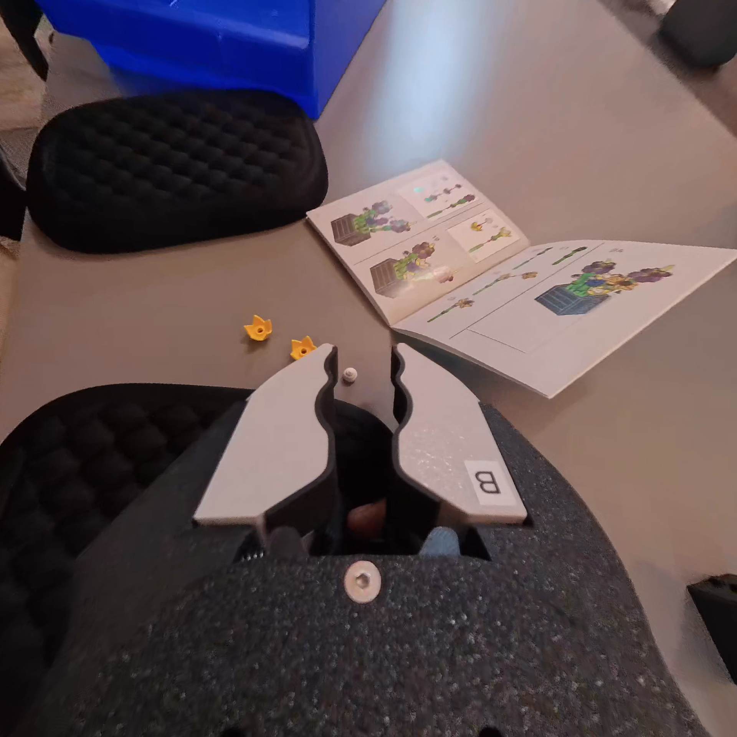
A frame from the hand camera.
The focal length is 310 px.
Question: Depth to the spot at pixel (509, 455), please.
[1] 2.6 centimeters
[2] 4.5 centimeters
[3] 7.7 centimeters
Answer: 3

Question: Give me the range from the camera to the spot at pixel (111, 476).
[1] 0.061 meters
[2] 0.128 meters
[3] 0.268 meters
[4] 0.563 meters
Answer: 2

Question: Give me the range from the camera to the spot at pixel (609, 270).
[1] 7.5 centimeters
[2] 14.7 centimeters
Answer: 2

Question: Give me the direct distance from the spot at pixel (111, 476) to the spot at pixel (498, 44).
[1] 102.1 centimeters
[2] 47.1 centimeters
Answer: 2

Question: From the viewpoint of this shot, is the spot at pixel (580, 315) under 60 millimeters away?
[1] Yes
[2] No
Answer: 2

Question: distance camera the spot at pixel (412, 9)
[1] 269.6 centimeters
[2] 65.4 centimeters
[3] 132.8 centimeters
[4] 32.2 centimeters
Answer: 4

